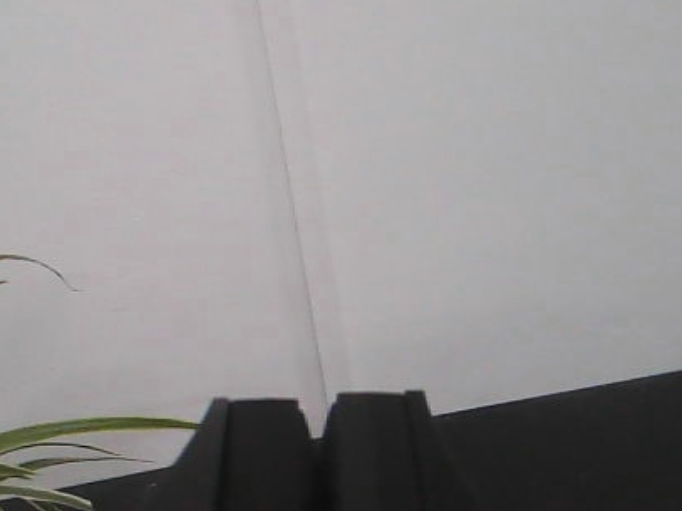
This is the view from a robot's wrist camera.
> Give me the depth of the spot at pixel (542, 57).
Around 74.3 cm.
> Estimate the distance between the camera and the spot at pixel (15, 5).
Estimated at 66.7 cm.
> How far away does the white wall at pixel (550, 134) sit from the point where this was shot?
The camera is 76.6 cm from the white wall at pixel (550, 134).
